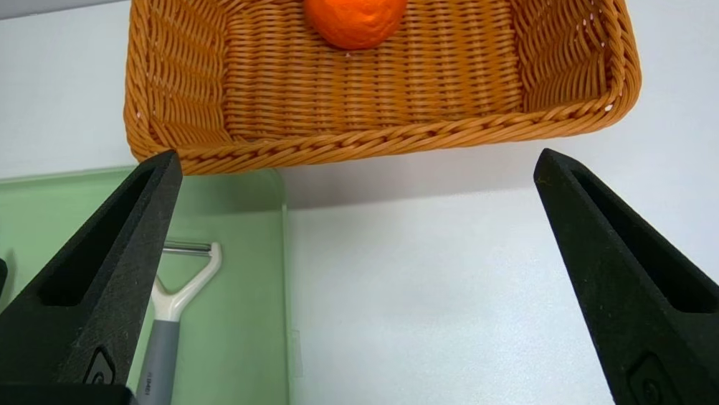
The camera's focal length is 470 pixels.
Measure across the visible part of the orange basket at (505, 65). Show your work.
Real size ≈ 29.6 cm
Edges: (129, 48), (635, 48)
Size in the image = 635 - 129 = 506 px
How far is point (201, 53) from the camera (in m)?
0.354
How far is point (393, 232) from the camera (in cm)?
33.2
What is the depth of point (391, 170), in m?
0.345
